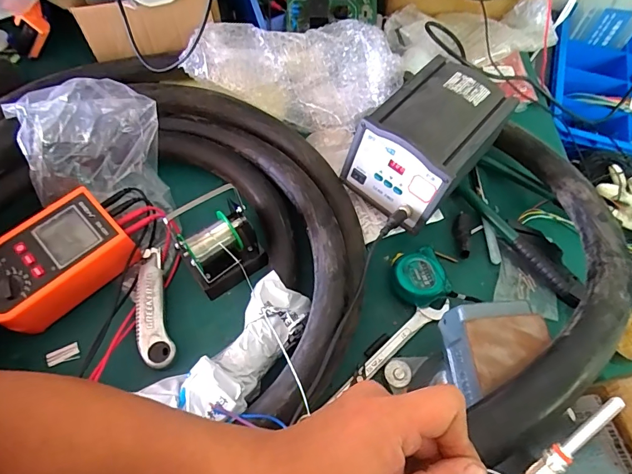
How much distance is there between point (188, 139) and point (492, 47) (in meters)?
0.494

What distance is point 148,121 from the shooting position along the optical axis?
0.528 m

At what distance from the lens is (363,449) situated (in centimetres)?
19.4

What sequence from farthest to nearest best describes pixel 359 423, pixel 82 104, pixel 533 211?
pixel 533 211 → pixel 82 104 → pixel 359 423

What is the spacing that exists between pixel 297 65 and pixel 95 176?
0.325 meters

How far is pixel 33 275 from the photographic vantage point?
0.454 metres

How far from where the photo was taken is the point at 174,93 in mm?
576

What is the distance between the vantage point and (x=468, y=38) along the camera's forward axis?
67.9 centimetres

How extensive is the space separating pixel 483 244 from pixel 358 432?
42.2cm

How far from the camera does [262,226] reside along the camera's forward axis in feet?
1.746

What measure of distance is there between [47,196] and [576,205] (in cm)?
66.9

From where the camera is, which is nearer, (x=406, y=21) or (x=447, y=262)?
(x=447, y=262)

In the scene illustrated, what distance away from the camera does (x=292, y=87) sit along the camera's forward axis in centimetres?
61.7

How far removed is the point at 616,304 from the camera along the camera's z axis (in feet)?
1.182

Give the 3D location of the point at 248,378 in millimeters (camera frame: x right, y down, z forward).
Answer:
(-69, 144, 419)

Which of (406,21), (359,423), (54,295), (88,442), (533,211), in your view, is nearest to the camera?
(359,423)

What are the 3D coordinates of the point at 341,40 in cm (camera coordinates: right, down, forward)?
(3.7, -28.4, 59.3)

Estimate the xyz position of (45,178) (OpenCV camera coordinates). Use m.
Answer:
(-0.332, -0.072, 0.504)

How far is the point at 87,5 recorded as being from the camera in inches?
24.20

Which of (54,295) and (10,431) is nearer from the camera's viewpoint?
(10,431)

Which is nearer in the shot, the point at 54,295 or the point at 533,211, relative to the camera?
the point at 54,295

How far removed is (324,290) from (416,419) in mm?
249
